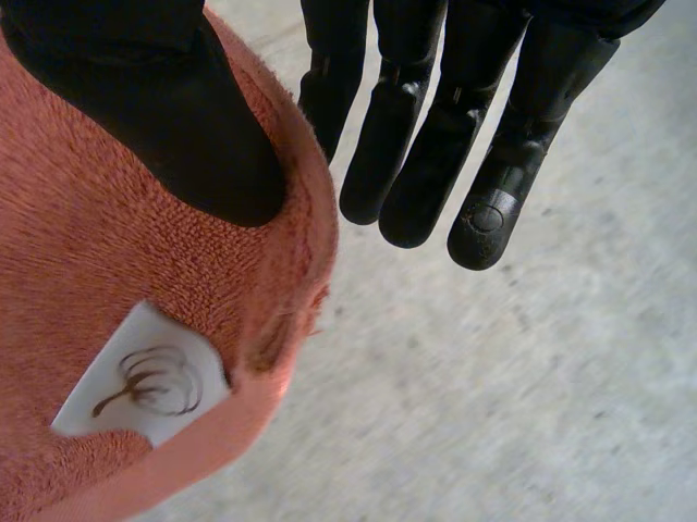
Please compare the spot at pixel <555, 273> and the spot at pixel <435, 449> and say which is nearer to the camera. -> The spot at pixel <435, 449>
Tell me how far into the scene the spot at pixel <639, 347> sits, measured from the camera. -> 65.9 cm
From where this photo was taken, how far away is the spot at pixel <392, 482>? -> 52.0 cm
Where along the depth axis is the spot at pixel <384, 315>, counting from the camera? -> 56.9 cm
